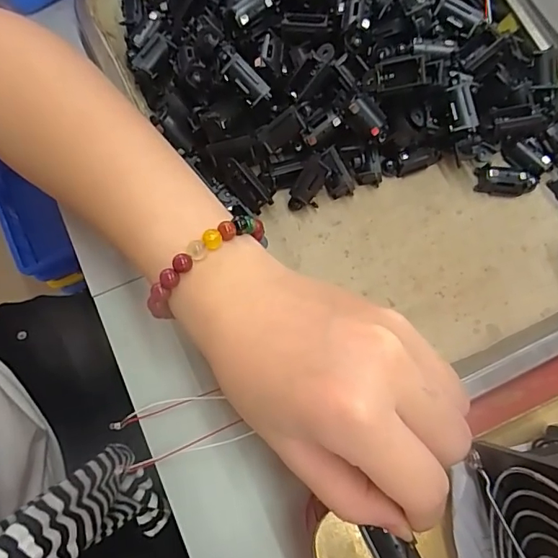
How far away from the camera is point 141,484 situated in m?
0.404

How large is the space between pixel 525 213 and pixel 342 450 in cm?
21.9

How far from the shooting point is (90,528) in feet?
0.939

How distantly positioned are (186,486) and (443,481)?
0.530ft

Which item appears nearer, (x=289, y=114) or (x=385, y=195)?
(x=289, y=114)

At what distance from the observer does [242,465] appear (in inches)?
10.54

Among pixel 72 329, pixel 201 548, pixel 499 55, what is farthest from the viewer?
pixel 72 329

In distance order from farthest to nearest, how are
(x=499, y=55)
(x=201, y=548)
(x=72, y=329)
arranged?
(x=72, y=329), (x=499, y=55), (x=201, y=548)

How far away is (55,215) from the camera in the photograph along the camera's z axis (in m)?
0.936

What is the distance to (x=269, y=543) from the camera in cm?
26.1

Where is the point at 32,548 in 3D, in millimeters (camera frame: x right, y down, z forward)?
(-127, 139, 243)

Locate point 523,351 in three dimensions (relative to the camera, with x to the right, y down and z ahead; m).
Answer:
(0.135, 0.040, 0.261)

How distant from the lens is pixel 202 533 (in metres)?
0.262

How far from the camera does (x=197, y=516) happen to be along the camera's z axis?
264 millimetres

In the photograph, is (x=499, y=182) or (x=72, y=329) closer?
(x=499, y=182)

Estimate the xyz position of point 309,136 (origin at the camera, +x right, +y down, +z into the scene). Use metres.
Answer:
(0.018, -0.082, 0.281)

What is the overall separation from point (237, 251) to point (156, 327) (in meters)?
0.114

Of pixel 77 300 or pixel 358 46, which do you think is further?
pixel 77 300

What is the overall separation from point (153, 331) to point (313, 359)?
0.161 meters

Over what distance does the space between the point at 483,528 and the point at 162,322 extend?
0.202 m

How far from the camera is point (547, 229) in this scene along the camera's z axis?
0.294 m

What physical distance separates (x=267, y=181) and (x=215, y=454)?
0.163 m

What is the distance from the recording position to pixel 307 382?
0.509ft
